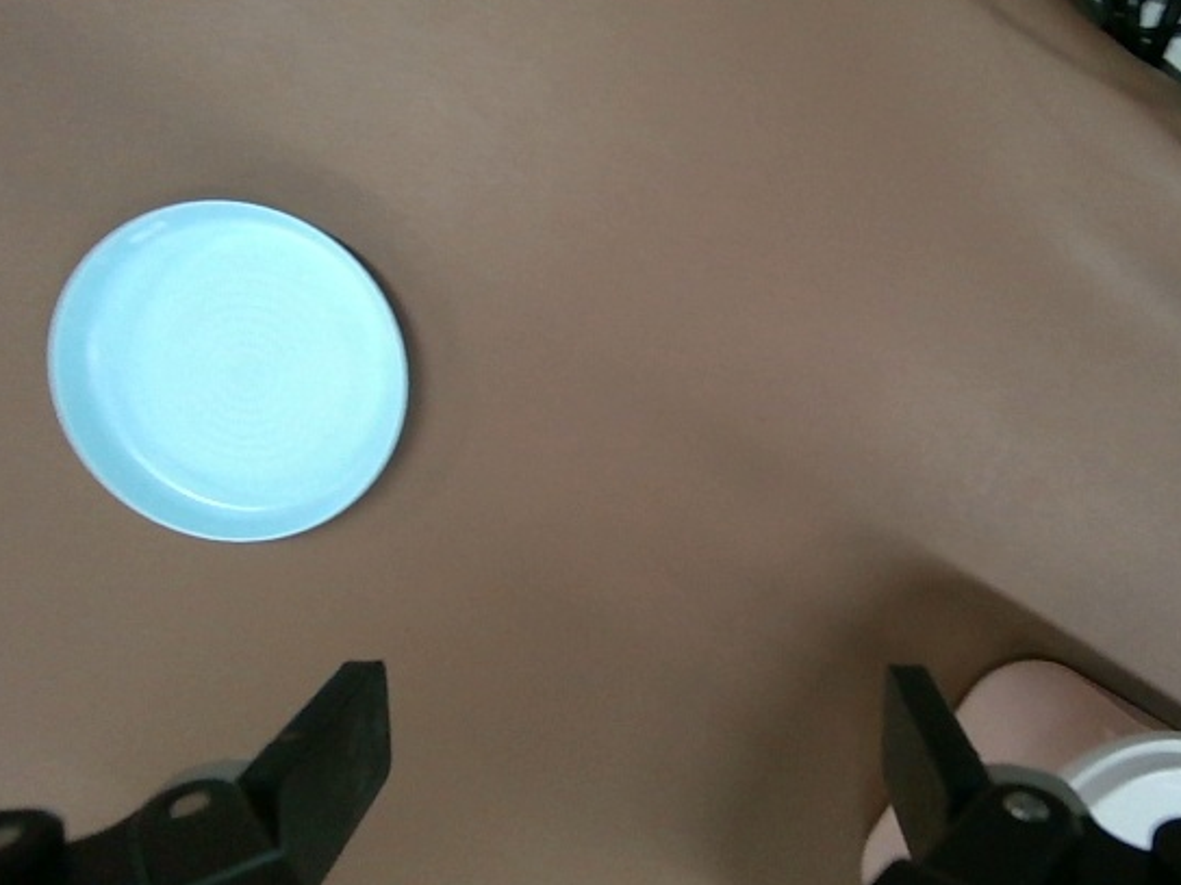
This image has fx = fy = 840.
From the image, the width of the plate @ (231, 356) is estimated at 18.9 centimetres.
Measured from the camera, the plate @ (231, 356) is 46.2 centimetres away.
